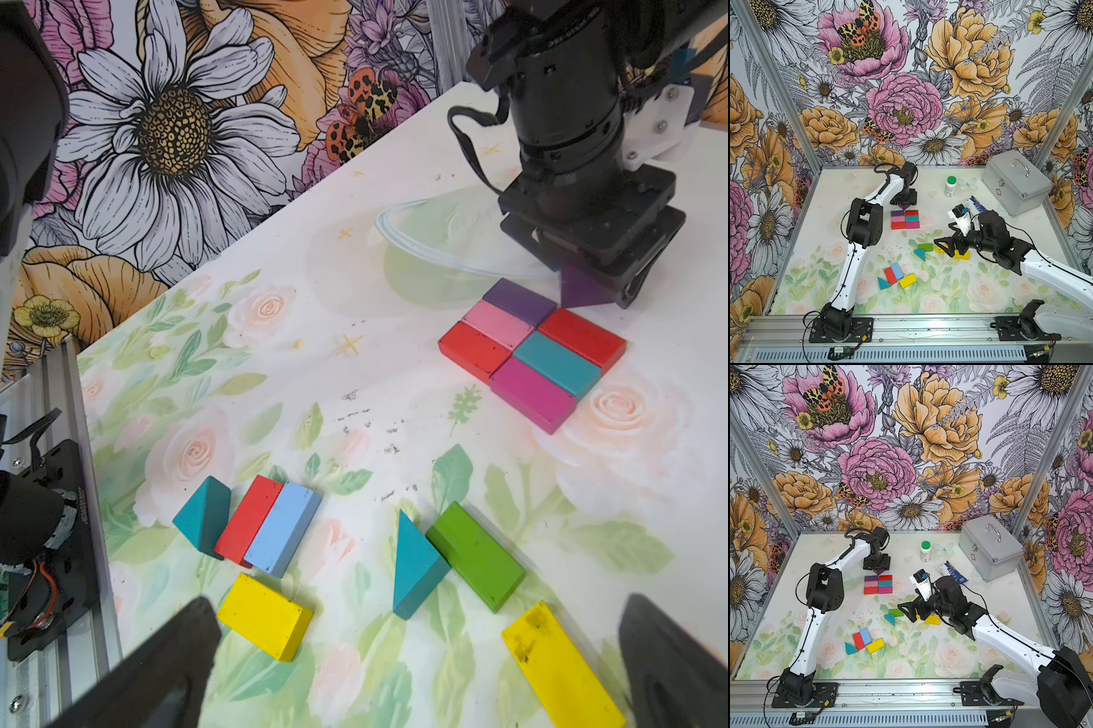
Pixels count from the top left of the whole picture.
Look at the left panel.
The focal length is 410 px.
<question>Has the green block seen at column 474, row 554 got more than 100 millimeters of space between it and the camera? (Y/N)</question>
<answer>Y</answer>
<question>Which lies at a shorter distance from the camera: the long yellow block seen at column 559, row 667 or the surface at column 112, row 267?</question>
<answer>The long yellow block seen at column 559, row 667</answer>
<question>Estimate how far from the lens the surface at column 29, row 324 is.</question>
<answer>61.2 centimeters</answer>
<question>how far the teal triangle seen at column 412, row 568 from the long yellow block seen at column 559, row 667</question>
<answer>8.9 centimeters</answer>
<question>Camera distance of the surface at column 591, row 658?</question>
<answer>20.0 centimeters</answer>
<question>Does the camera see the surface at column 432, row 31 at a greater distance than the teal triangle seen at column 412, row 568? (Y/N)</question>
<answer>Y</answer>
